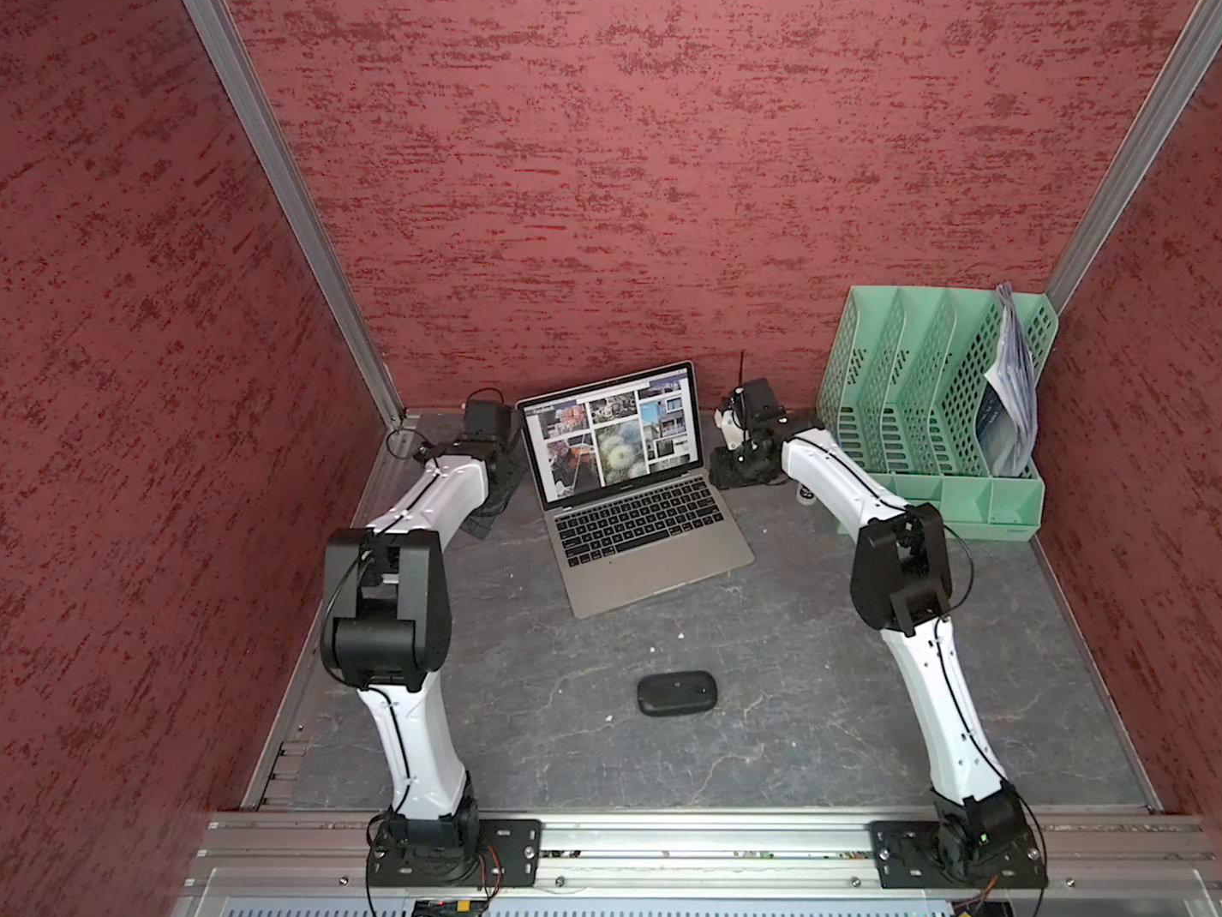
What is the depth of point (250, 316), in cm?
84.1
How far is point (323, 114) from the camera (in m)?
0.84
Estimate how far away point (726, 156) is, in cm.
87.7
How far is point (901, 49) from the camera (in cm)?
77.7
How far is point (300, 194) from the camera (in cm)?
90.1
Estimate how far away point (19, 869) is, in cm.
54.2
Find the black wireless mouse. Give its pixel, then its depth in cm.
(668, 692), 86.8 cm
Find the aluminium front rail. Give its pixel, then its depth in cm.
(619, 857), 77.1 cm
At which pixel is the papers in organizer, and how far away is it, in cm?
(1008, 415), 96.2 cm
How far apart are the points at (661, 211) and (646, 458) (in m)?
0.40
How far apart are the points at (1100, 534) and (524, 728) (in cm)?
90.7
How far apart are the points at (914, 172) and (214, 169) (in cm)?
93.2
